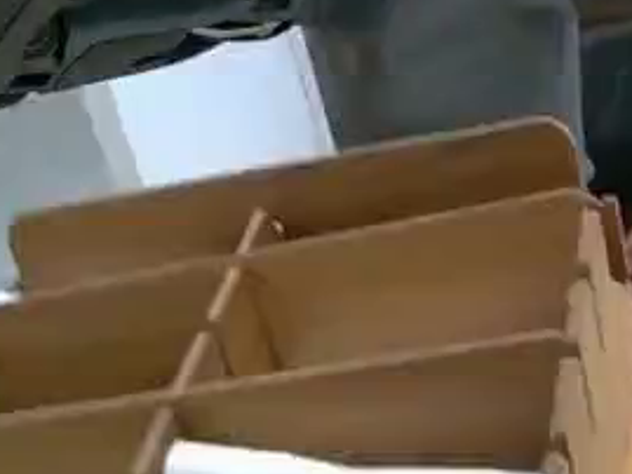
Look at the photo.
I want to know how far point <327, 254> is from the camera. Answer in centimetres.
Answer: around 26.1 centimetres
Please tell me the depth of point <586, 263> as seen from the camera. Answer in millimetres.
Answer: around 221 millimetres
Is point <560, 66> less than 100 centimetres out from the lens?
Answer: yes
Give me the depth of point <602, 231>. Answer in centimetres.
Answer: around 23.8 centimetres
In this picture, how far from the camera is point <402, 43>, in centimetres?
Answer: around 65.2 centimetres
